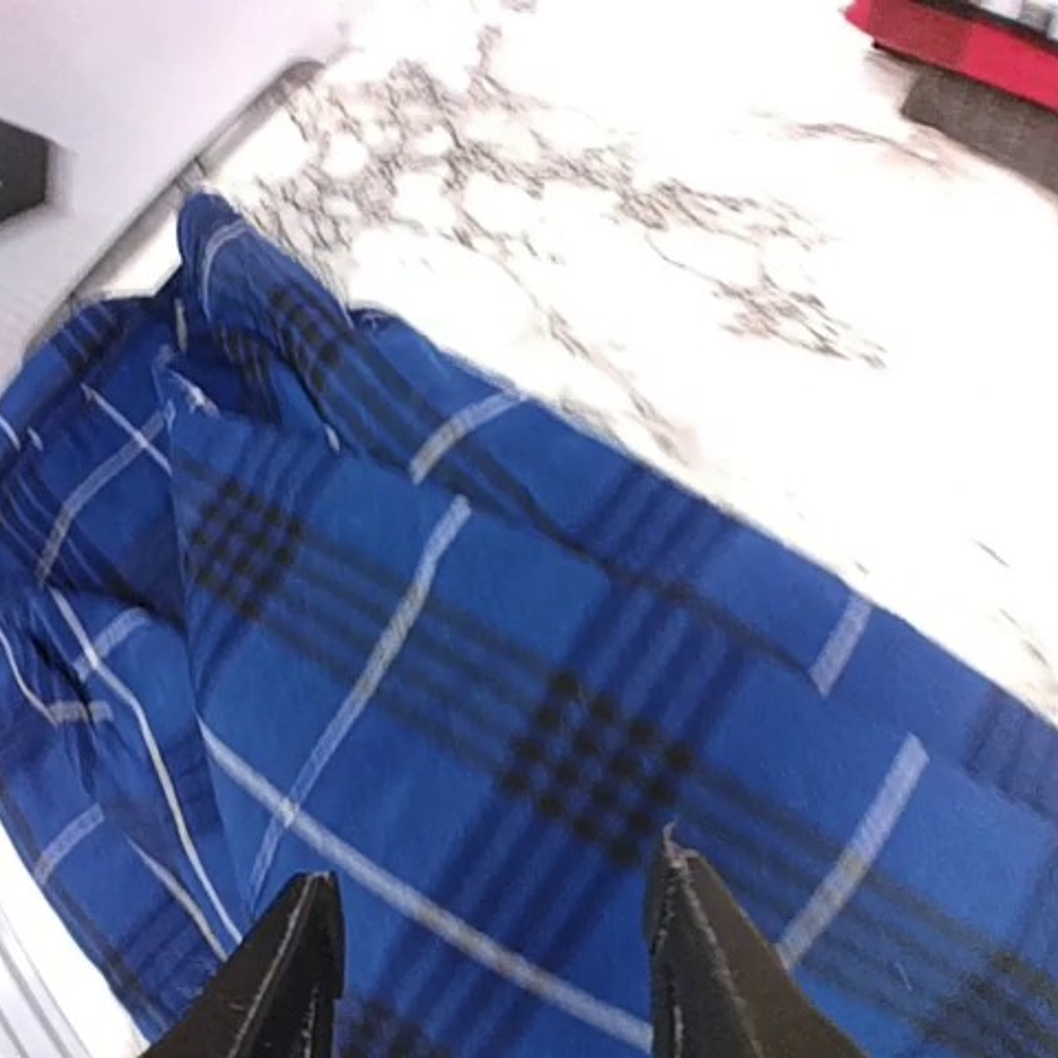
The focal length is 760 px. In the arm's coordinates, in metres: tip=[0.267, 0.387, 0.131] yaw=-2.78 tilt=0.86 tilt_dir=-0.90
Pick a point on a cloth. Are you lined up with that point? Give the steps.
Cloth: at (311, 605)
Going straight down, the gripper lands at: (588, 854)
Gap right in the picture ≈ -0.073 m
Gap up in the picture ≈ 0.067 m
Picture right, in the arm's axes = (cos(yaw), sin(yaw)) = (cos(-2.78), sin(-2.78)) = (-0.935, -0.354)
Picture up, in the arm's axes = (-sin(yaw), cos(yaw)) = (0.354, -0.935)
Move = gap right × picture right + gap up × picture up = -0.073 × (-0.935, -0.354) + 0.067 × (0.354, -0.935) = (0.092, -0.037) m
New position = tip + move = (0.267, 0.387) + (0.092, -0.037) = (0.359, 0.350) m
Length of the move = √(0.092² + (-0.037)²) = 0.099 m
Lined up (within 0.02 m)? 0.099 ≥ 0.02, so no
